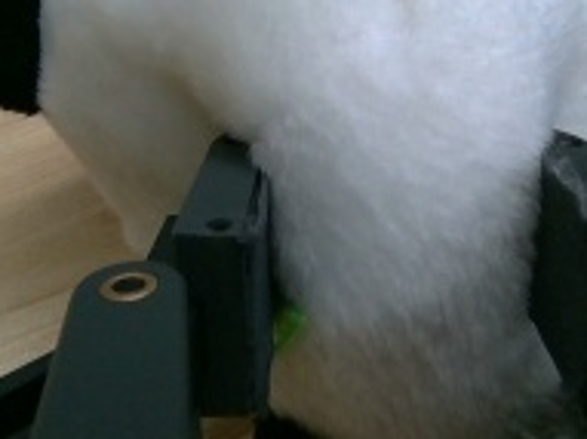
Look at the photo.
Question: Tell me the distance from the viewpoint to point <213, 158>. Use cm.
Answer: ~9.1 cm

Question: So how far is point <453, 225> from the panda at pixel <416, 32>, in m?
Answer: ~0.025 m

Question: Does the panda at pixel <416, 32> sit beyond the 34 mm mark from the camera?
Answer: Yes

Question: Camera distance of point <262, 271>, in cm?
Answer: ~8.2 cm

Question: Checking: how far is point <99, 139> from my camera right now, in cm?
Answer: ~10.8 cm

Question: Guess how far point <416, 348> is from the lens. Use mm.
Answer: ~91 mm

